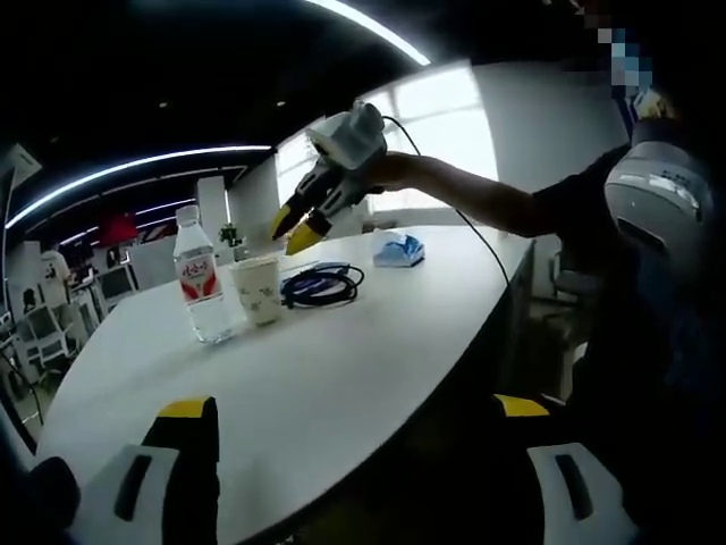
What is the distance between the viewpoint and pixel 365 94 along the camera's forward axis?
102.58 inches

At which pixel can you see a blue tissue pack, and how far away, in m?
(397,251), 0.555 m

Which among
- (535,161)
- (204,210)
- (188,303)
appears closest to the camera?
(188,303)

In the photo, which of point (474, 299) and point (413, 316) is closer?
point (413, 316)

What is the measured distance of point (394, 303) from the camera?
34.0 cm

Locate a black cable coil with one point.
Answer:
(321, 283)

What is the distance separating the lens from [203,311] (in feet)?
0.82

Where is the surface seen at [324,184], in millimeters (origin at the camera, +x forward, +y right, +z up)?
(293, -44, 137)

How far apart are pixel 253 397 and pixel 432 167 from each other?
1.095 feet

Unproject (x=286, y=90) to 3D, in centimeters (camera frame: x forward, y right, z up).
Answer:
(244.0, -102.7, 283.2)

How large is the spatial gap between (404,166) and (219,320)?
0.31m

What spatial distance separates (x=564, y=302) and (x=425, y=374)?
8.352ft

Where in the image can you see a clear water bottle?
[199, 278]

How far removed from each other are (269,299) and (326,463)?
0.24 metres

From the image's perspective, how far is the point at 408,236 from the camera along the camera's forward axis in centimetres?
63.0

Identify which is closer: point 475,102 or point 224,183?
point 475,102

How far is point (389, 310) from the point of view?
31.7cm

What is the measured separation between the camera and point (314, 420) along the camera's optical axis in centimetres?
14.4

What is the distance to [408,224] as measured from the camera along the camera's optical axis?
280.6 cm

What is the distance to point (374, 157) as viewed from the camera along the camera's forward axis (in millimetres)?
253

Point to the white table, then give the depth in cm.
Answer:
[340,375], 19.4 cm

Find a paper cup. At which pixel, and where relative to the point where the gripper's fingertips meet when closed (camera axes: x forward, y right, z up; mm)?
(259, 290), offset (172, -127, 49)
